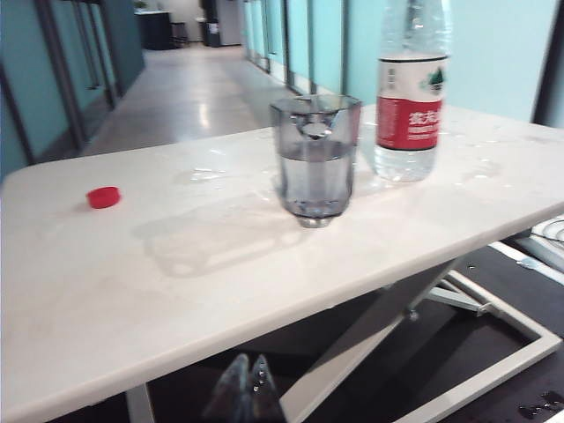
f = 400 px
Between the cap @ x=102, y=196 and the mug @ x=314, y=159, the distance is twenty-four centimetres.
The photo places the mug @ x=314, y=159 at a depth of thirty-four centimetres.
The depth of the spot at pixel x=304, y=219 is thirty-eight centimetres.
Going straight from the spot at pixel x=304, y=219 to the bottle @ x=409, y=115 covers fifteen centimetres.
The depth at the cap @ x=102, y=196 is forty-three centimetres.
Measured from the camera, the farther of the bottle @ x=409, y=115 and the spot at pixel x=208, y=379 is the spot at pixel x=208, y=379.
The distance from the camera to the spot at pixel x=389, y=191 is forty-three centimetres.
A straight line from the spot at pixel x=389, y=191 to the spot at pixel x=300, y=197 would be eleven centimetres long.
